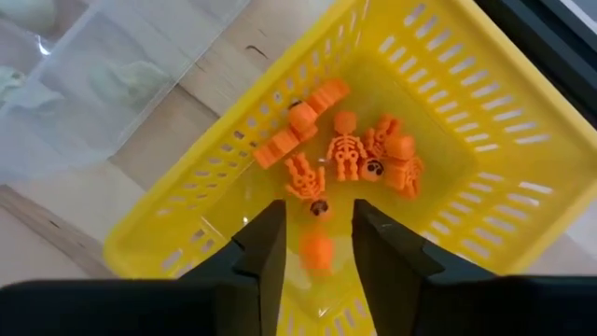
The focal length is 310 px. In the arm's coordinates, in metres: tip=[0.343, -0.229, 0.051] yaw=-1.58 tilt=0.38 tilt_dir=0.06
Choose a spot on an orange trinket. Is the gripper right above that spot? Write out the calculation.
Orange trinket: pixel (317, 251)
Spot straight below the gripper: (320, 207)
Error right in the picture ≈ -0.001 m
Error up in the picture ≈ -0.024 m
Picture right, in the arm's axes = (cos(yaw), sin(yaw)) = (cos(-1.58), sin(-1.58)) = (-0.009, -1.000)
Picture up, in the arm's axes = (-sin(yaw), cos(yaw)) = (1.000, -0.009)
Move = error right × picture right + error up × picture up = -0.001 × (-0.009, -1.000) + (-0.024) × (1.000, -0.009) = (-0.024, 0.001) m
Target = tip + move = (0.343, -0.229) + (-0.024, 0.001) = (0.319, -0.228) m
Length of the move = √((-0.024)² + 0.001²) = 0.024 m
Lined up (within 0.02 m)? 0.024 ≥ 0.02, so no
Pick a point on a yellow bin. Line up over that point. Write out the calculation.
Yellow bin: pixel (485, 140)
Spot straight below the gripper: (320, 207)
Error right in the picture ≈ 0.080 m
Error up in the picture ≈ 0.033 m
Picture right, in the arm's axes = (cos(yaw), sin(yaw)) = (cos(-1.58), sin(-1.58)) = (-0.009, -1.000)
Picture up, in the arm's axes = (-sin(yaw), cos(yaw)) = (1.000, -0.009)
Move = error right × picture right + error up × picture up = 0.080 × (-0.009, -1.000) + 0.033 × (1.000, -0.009) = (0.032, -0.080) m
Target = tip + move = (0.343, -0.229) + (0.032, -0.080) = (0.375, -0.309) m
Length of the move = √(0.032² + (-0.080)²) = 0.086 m
Lined up before moving (within 0.02 m)? 0.086 ≥ 0.02, so no
